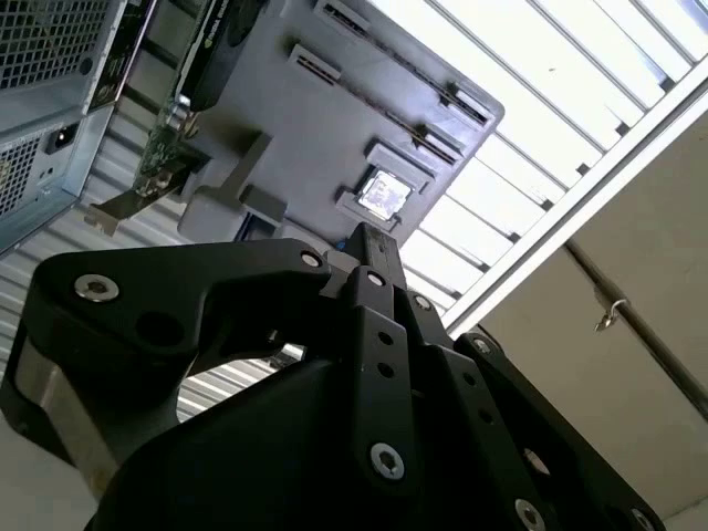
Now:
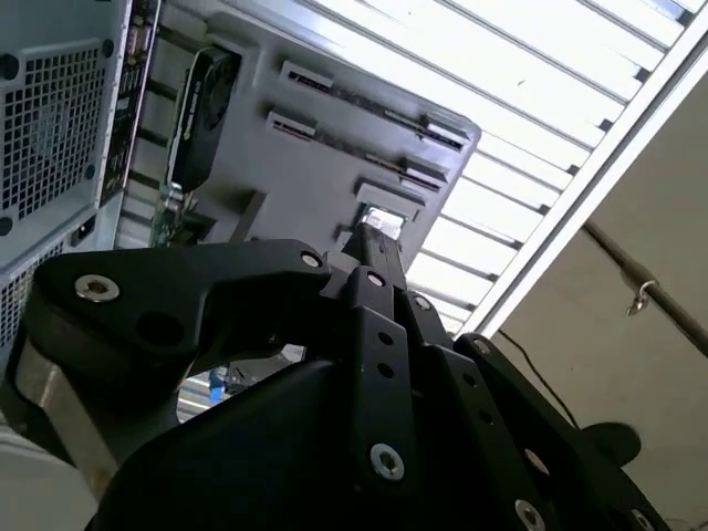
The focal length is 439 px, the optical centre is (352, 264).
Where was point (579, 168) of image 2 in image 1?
[589, 168]
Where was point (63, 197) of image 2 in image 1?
[53, 84]
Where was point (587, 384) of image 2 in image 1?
hidden
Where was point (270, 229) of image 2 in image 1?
[269, 178]
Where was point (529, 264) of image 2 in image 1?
[521, 260]
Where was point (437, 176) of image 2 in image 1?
[454, 149]
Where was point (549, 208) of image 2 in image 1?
[552, 204]
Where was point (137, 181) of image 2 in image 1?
[131, 100]
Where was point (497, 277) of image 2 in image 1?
[488, 267]
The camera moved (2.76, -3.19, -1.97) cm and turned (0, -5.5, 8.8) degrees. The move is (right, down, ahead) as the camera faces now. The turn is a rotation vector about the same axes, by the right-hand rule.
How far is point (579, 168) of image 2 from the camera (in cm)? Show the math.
Same point in image 1: (589, 168)
Lens distortion: small
Without the rotation = (589, 168) rotated by (0, 5.5, -8.8) degrees = (627, 122)
Disparity in x = 627 - 579 = 48 px
Pixels from centre = 627 - 352 = 275 px
Depth = (focal length * move right - pixels from centre * move ahead) / disparity = (439 * 2.76 - 275 * (-1.97)) / 48 = (1211.64 - (-541.75)) / 48 = 1753.39 / 48 = 36.5 cm
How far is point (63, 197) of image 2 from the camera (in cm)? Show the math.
Same point in image 1: (53, 84)
Lens distortion: small
Without the rotation = (53, 84) rotated by (0, 5.5, -8.8) degrees = (89, 137)
Disparity in y = 137 - 197 = -60 px
Pixels from centre = 137 - 264 = -127 px
Depth = (focal length * move down - pixels from centre * move ahead) / disparity = (439 * (-3.19) - (-127) * (-1.97)) / (-60) = (-1400.41 - 250.19) / (-60) = -1650.6 / (-60) = 27.5 cm
